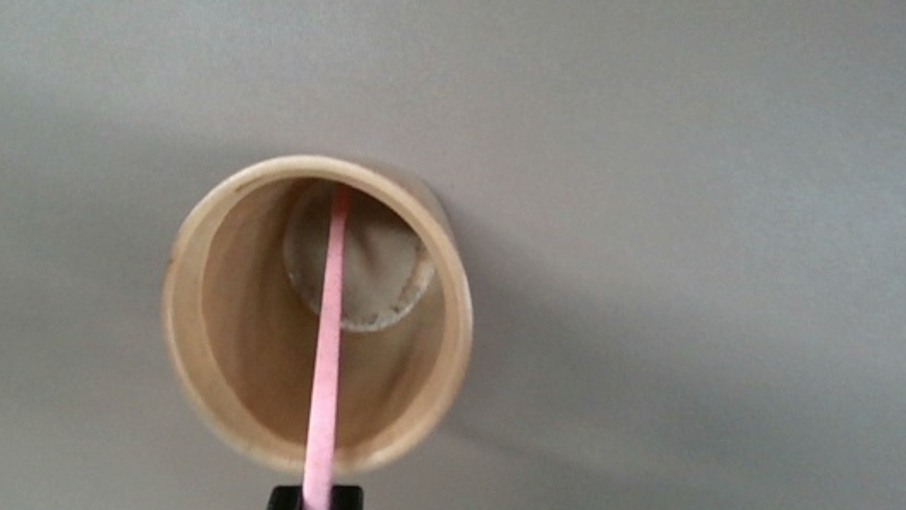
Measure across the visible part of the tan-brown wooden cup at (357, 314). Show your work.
True span ≈ 8.2 cm
Endpoints: (163, 314), (470, 314)
Apparent span = 470 - 163 = 307 px
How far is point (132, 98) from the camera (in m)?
0.287
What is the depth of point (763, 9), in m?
0.257
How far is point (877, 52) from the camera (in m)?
0.256
